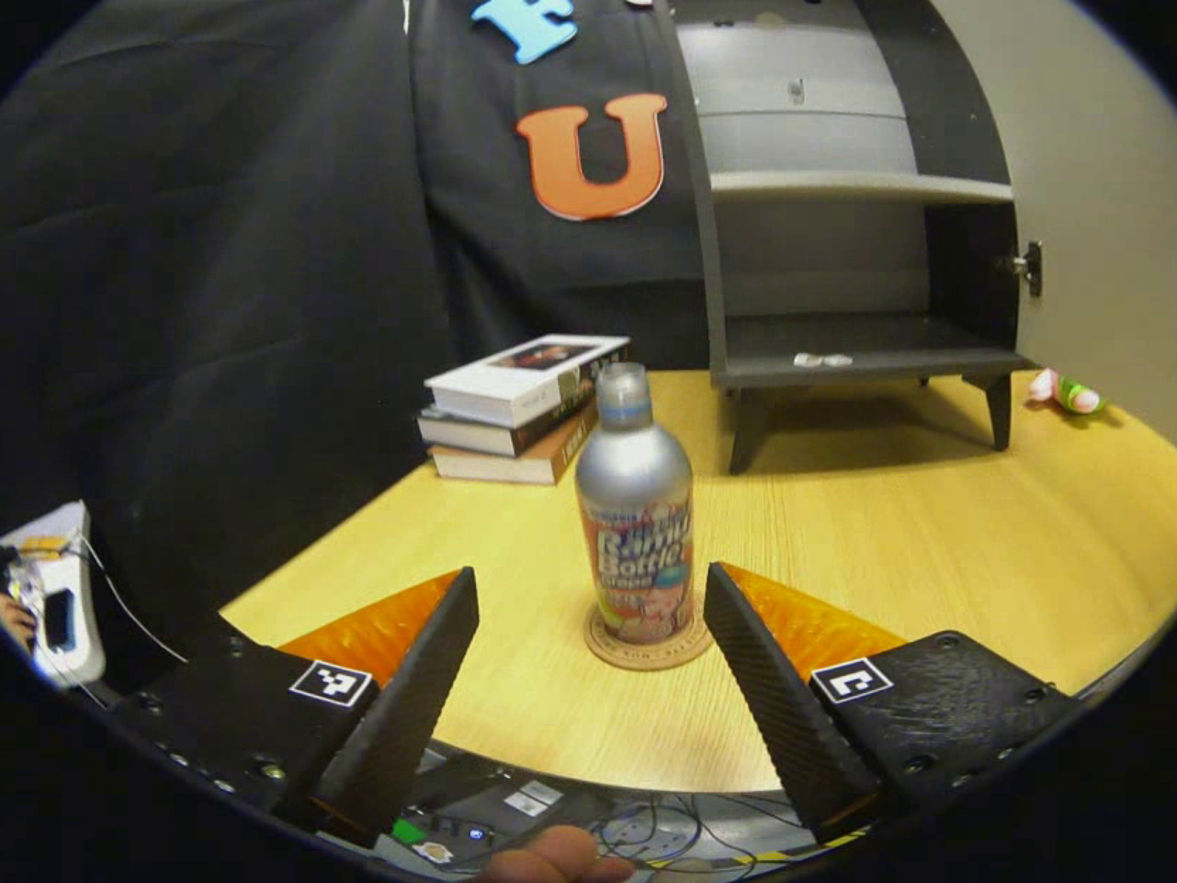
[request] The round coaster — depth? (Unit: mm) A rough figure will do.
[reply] 243
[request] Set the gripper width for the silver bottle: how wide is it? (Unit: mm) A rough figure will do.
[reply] 58
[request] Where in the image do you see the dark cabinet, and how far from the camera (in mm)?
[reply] column 844, row 148, 529 mm
